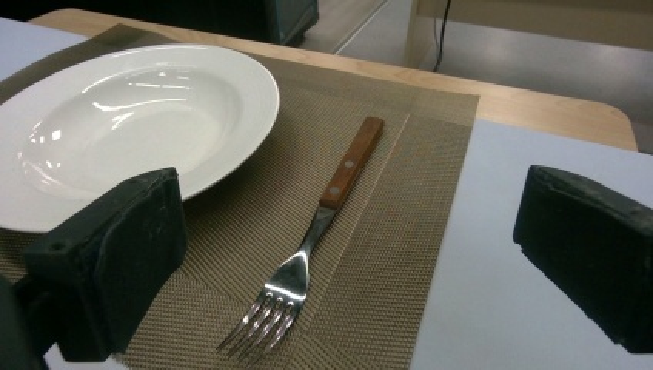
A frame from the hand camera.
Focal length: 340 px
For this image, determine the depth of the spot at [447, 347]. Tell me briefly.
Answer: It's 16.1 cm away.
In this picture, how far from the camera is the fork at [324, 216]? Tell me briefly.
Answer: It's about 21.3 cm away.
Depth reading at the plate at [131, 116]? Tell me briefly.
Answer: Looks like 28.6 cm.
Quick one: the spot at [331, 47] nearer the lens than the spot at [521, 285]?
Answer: no
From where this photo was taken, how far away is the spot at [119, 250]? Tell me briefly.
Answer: I'd say 6.2 cm.
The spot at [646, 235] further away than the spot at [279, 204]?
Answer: no
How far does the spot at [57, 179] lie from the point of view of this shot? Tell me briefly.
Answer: I'd say 22.7 cm.
